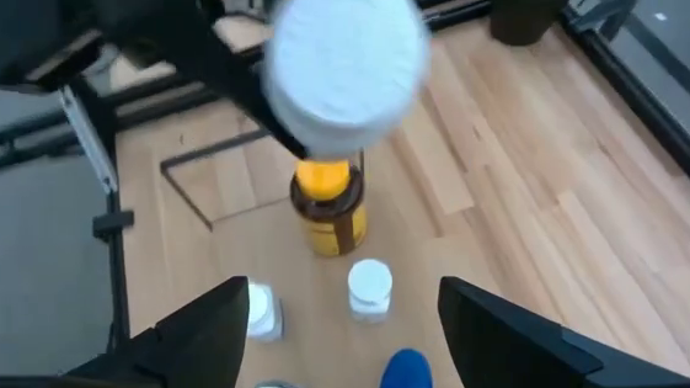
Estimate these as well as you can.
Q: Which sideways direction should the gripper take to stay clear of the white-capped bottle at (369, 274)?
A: Left.
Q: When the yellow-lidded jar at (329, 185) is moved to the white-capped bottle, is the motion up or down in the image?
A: Down.
